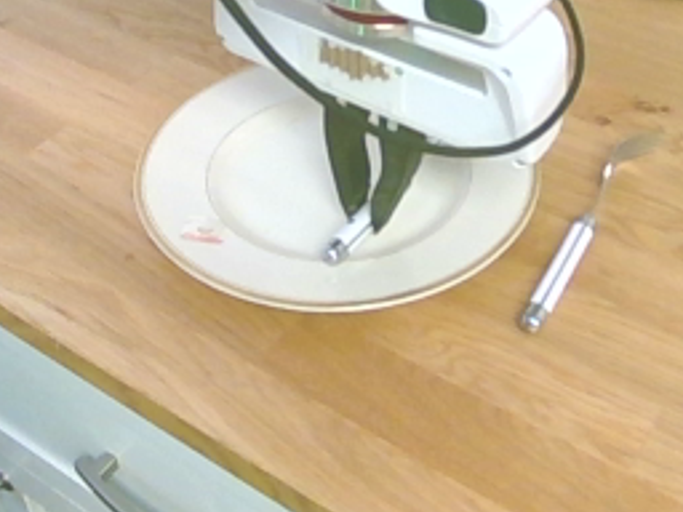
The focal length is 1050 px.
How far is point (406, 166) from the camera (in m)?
0.59
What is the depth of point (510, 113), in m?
0.49
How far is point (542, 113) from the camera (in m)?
0.50
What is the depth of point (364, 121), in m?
0.57
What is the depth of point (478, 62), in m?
0.49
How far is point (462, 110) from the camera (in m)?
0.51
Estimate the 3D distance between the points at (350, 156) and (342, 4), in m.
0.13
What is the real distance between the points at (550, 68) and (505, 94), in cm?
2.7
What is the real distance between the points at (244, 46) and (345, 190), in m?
0.10
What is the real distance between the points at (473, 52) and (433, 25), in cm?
2.2
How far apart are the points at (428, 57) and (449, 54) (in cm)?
1.5
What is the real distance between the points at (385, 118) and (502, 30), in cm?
11.9
